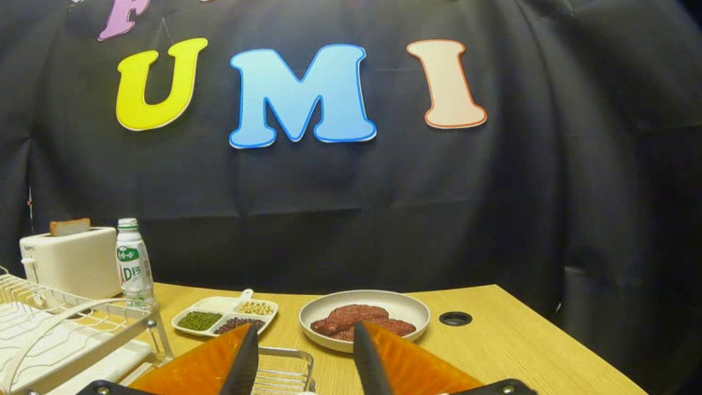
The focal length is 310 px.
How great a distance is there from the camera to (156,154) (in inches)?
26.14

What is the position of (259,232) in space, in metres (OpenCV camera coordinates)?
(-0.209, 0.094, 0.678)

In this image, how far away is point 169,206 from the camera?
66.2cm

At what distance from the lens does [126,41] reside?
663 millimetres

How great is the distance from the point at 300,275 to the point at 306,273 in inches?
0.61

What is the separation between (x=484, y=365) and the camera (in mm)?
298

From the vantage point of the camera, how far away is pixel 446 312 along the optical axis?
1.574ft

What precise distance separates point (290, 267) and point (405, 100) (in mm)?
534

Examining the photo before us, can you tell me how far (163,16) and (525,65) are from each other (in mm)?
1110

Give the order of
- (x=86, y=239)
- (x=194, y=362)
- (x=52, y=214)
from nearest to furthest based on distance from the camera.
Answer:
(x=194, y=362) → (x=86, y=239) → (x=52, y=214)

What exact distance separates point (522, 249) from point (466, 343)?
425 mm

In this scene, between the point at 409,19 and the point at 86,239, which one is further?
the point at 409,19

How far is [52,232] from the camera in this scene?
0.348 metres

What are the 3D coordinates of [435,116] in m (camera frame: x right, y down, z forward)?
(0.209, -0.226, 0.706)

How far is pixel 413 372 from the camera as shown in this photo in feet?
0.309

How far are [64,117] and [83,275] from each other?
69.8 cm

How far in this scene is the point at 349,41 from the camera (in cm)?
71.2

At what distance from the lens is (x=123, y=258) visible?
1.295 feet

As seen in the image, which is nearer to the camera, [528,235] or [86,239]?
[86,239]

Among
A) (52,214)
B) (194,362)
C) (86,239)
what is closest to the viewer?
(194,362)

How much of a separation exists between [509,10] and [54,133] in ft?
5.009

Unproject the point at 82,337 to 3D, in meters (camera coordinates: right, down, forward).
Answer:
(-0.373, 0.230, 0.261)
